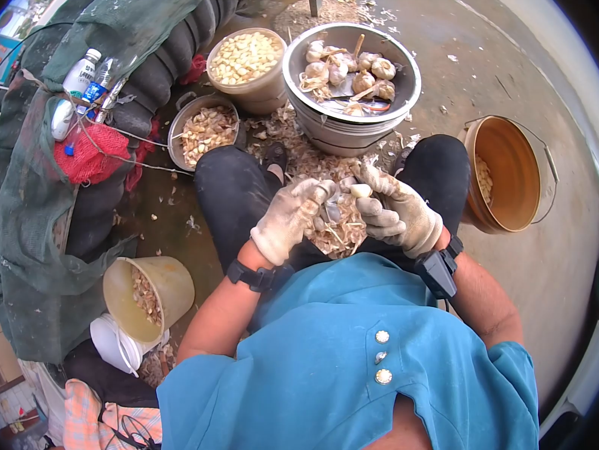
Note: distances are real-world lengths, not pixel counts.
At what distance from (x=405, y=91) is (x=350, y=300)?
1.570ft

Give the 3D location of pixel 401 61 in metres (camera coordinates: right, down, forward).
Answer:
(0.257, -0.396, 0.420)

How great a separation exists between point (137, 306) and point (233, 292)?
2.481 ft

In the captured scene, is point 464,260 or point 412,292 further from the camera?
point 412,292

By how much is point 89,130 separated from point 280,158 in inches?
23.06

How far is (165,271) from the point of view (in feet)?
2.329

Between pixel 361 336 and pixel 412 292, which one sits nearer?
pixel 361 336

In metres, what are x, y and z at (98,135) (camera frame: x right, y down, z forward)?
(-0.401, -0.187, 0.308)

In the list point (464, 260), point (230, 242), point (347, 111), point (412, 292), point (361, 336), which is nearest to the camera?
point (361, 336)

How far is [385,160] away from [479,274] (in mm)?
615

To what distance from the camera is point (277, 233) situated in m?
0.292

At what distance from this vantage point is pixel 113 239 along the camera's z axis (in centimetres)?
86.1

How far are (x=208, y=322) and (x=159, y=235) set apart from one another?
2.506ft

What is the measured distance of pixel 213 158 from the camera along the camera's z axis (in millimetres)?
361

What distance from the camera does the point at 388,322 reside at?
229mm

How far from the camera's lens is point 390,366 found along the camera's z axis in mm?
169

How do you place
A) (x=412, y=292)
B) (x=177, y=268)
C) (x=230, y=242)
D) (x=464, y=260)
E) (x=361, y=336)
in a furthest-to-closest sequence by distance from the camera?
(x=177, y=268) → (x=230, y=242) → (x=412, y=292) → (x=464, y=260) → (x=361, y=336)

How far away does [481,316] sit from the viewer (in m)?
0.231

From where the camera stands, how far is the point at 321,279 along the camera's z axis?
1.067 feet

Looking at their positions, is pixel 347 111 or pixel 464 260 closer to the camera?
pixel 464 260

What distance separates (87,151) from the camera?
300mm

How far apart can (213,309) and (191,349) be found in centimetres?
7.2

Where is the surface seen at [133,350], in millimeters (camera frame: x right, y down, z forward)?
(-619, 477, 610)
